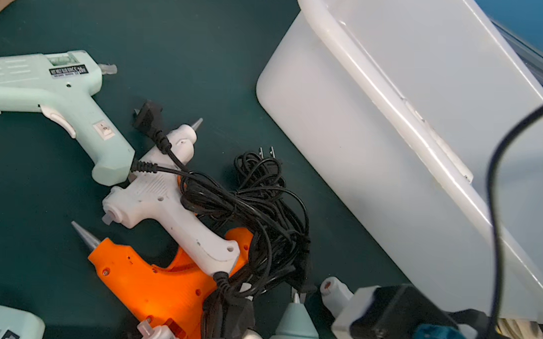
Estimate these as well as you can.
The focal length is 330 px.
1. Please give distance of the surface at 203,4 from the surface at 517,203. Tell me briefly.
45.5 centimetres
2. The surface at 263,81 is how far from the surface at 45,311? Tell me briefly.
Looks like 26.9 centimetres.
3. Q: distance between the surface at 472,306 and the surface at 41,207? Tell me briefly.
I get 40.6 centimetres.
